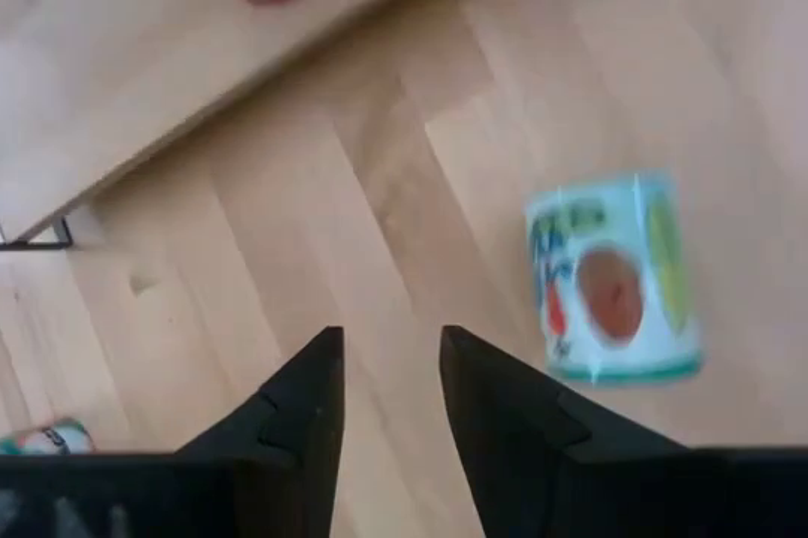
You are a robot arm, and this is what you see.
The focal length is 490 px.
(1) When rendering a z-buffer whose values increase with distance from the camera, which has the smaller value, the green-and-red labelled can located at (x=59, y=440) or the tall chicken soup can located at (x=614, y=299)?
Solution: the tall chicken soup can
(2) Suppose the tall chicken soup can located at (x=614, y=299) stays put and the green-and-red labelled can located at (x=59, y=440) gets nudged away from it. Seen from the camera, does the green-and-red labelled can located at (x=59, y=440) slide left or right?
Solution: left
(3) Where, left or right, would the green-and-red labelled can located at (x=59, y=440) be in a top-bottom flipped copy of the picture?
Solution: left
